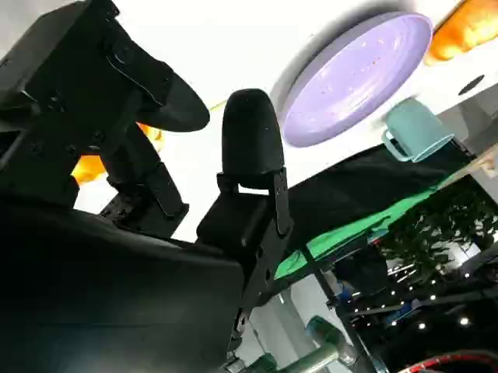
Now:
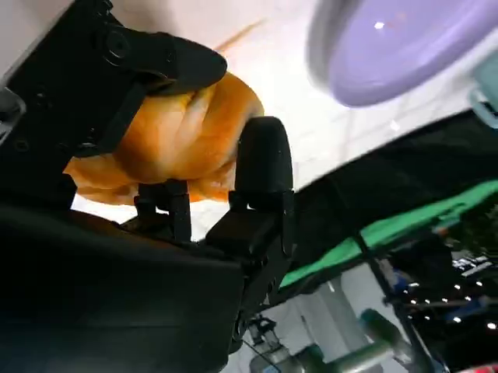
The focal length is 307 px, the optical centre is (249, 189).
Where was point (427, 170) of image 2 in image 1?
[359, 189]
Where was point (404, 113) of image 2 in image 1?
[336, 147]
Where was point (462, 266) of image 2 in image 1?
[396, 274]
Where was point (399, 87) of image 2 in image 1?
[331, 133]
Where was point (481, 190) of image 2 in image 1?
[402, 206]
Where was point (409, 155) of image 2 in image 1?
[344, 177]
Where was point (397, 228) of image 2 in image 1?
[337, 240]
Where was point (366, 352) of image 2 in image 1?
[314, 356]
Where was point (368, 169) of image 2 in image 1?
[311, 189]
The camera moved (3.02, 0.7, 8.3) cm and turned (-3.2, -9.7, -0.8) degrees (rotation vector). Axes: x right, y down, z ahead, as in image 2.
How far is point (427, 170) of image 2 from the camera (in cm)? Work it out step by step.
In image 1: (359, 189)
Lens distortion: small
With the camera's turn undone = (359, 189) rotated by (3.2, 9.7, 0.8) degrees = (422, 173)
Shift in x = 422 − 427 = -5 px, too small to triangulate
Depth by eye ≈ 88.0 cm
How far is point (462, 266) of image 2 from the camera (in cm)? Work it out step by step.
In image 1: (396, 274)
Lens distortion: small
With the camera's turn undone = (396, 274) rotated by (3.2, 9.7, 0.8) degrees = (462, 266)
Shift in x = 462 − 462 = 0 px, too small to triangulate
Depth by eye ≈ 429.2 cm
